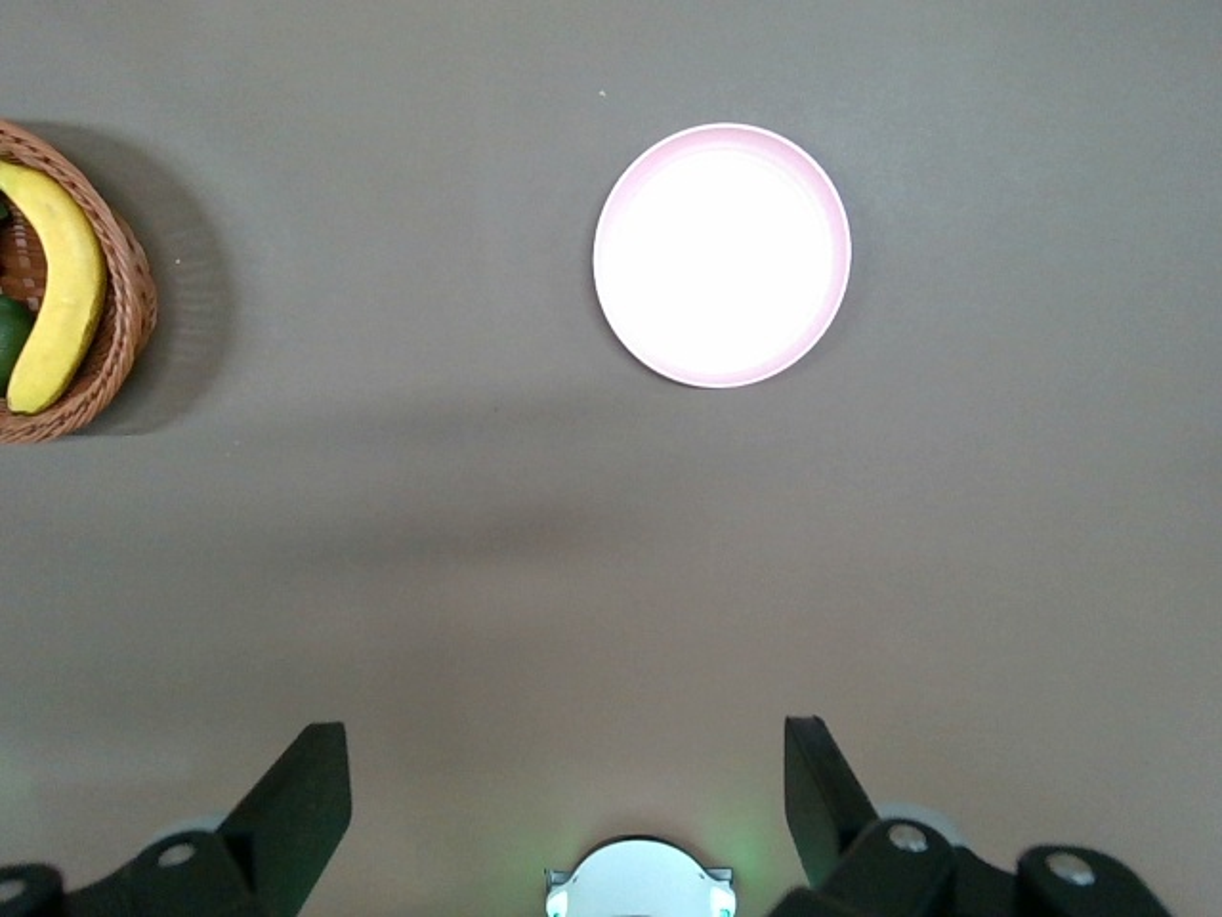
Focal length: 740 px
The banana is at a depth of 21.9 inches.
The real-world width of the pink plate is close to 7.8 inches.
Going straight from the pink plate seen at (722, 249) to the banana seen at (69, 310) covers 19.7 inches.
